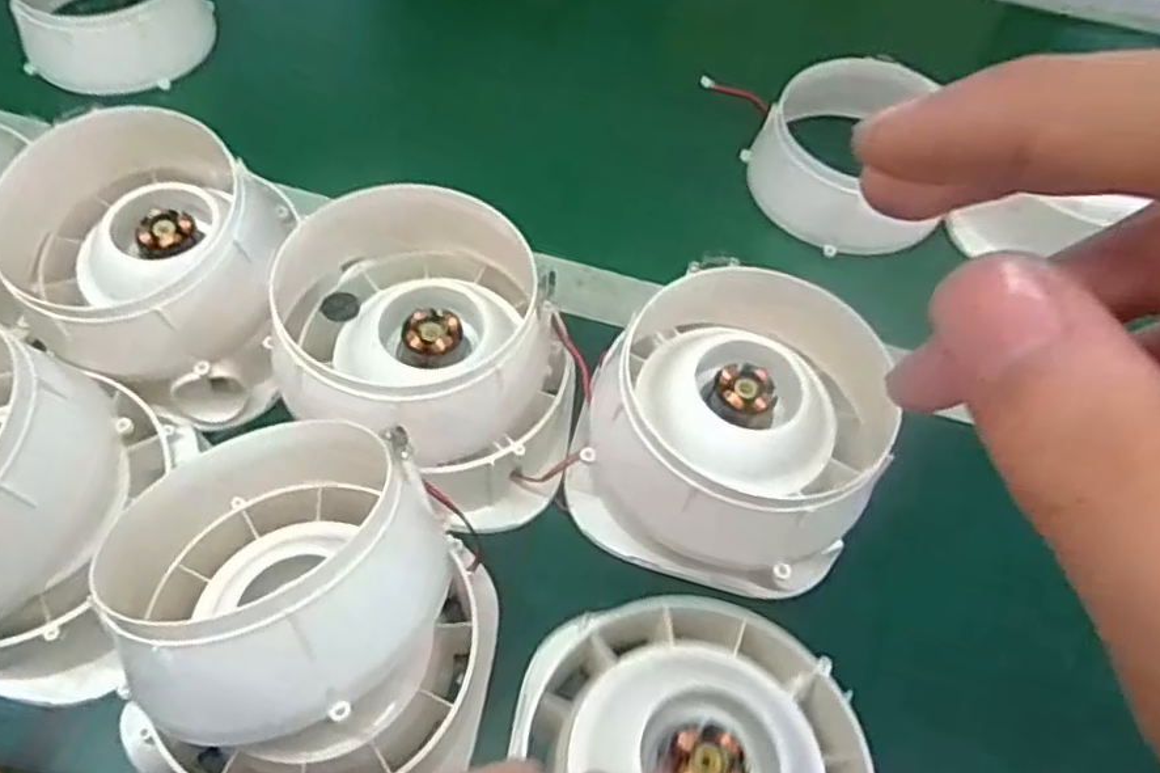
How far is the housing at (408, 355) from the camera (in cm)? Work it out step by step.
Endpoints: (452, 189), (452, 523)
Real size: about 15.9 cm
Size in the image = 523 - 189 = 334 px
Focal length: about 820 px
Distance from the camera = focal length * real size / size in the image = 820 * 15.9 / 334 = 39.0 cm
